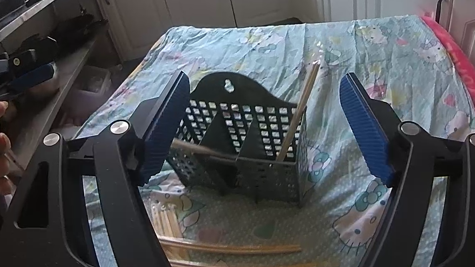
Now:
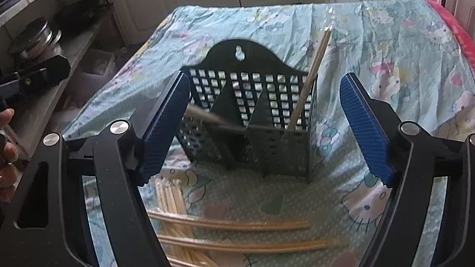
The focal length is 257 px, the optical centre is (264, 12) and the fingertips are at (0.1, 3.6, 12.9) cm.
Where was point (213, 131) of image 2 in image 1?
[204, 161]
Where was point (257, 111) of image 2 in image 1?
[248, 139]
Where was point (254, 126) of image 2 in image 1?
[243, 158]
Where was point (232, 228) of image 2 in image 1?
[225, 251]
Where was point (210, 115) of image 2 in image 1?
[201, 147]
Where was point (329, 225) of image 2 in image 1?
[320, 249]
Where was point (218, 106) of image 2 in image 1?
[209, 135]
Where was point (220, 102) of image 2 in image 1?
[212, 131]
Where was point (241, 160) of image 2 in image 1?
[234, 186]
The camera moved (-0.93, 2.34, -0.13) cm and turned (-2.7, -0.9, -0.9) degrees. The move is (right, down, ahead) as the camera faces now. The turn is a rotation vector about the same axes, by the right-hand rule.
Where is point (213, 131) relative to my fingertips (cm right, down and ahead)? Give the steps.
Match in image 1: (204, 161)
Lens distortion: too large to triangulate
Estimated depth: about 25.5 cm
Right of the camera: about -5.6 cm
Down from the camera: about 13.0 cm
Offset = (right, down, depth) - fingertips = (-5.6, 13.0, 25.5) - (0.1, 3.6, 12.9) = (-5.7, 9.4, 12.6) cm
Would the fingertips close on that exact spot? no
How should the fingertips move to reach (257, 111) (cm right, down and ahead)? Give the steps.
Match in image 1: (248, 139)
Lens distortion: too large to triangulate
Estimated depth: about 26.4 cm
Right of the camera: about -0.8 cm
Down from the camera: about 10.8 cm
Offset = (right, down, depth) - fingertips = (-0.8, 10.8, 26.4) - (0.1, 3.6, 12.9) = (-0.9, 7.2, 13.5) cm
Would the fingertips close on that exact spot? no
